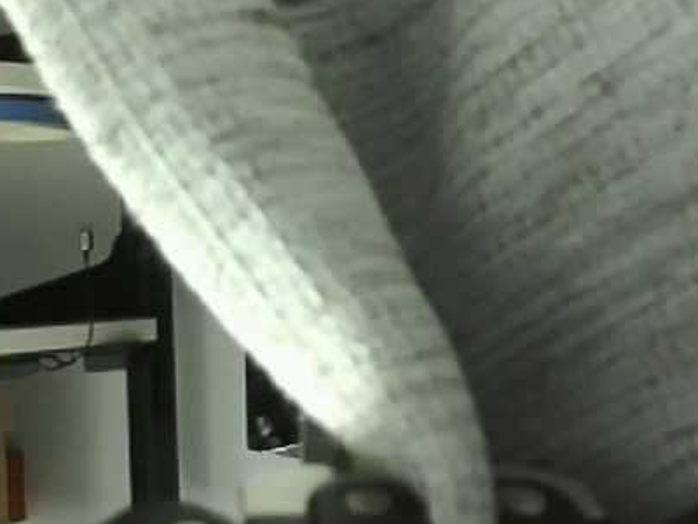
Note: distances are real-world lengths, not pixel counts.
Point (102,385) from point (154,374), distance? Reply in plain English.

It comes to 20.3 cm.

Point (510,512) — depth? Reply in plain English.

Roughly 13.1 cm from the viewpoint.

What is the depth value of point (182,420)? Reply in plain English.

I'd estimate 174.2 cm.

